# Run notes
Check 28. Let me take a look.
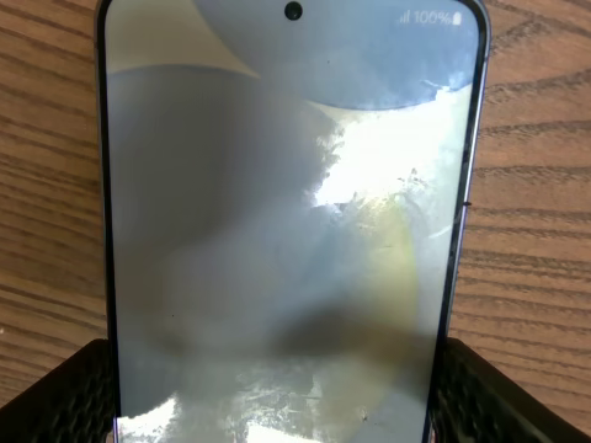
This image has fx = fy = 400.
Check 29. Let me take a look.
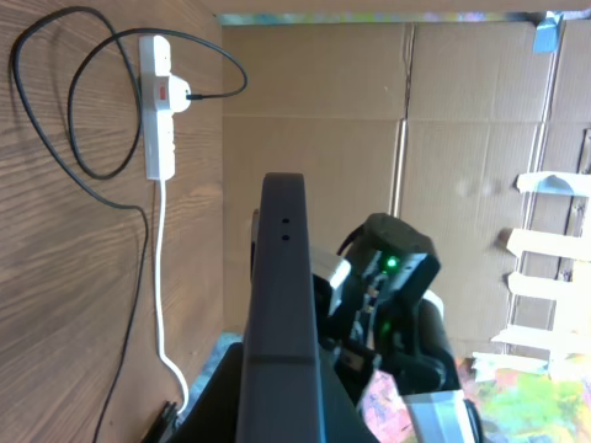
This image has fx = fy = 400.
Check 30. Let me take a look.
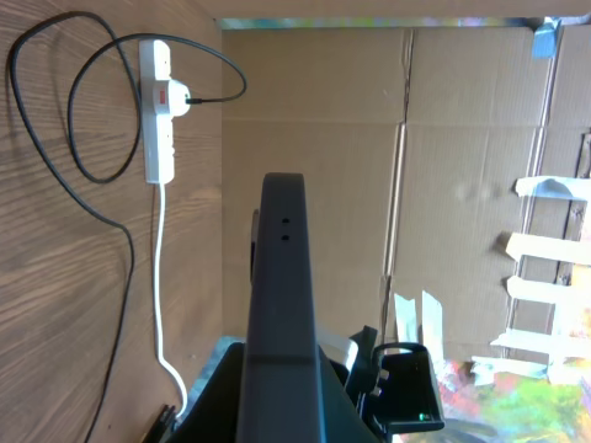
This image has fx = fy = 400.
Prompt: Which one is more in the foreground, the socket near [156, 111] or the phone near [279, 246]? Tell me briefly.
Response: the phone

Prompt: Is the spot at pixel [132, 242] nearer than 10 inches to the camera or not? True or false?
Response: false

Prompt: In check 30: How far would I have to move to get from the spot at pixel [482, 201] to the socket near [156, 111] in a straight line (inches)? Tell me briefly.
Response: Close to 31 inches.

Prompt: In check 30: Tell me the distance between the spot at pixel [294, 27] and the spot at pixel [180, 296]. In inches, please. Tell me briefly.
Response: Straight line: 26 inches.

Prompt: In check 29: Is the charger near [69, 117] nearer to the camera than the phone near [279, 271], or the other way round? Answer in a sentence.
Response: The phone is closer to the camera.

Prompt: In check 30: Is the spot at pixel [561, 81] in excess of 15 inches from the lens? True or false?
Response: true

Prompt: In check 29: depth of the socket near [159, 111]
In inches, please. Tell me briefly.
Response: Roughly 22 inches.

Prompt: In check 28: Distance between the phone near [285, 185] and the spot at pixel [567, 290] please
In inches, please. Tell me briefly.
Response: Approximately 5 inches.

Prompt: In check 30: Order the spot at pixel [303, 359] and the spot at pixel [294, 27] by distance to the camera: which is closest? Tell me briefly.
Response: Looks like the spot at pixel [303, 359].

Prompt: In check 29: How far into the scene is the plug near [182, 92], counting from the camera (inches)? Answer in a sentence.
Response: The camera is 23 inches from the plug near [182, 92].

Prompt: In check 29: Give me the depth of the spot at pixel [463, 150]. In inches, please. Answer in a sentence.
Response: I'd estimate 38 inches.

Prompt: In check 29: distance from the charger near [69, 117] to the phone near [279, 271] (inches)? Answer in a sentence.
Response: The distance is about 16 inches.

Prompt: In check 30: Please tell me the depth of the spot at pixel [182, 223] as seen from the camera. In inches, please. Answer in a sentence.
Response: That's 29 inches.

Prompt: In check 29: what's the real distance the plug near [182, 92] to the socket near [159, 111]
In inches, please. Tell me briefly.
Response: Close to 2 inches.

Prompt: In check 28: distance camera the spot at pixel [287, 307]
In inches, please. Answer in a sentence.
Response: It's 3 inches away.

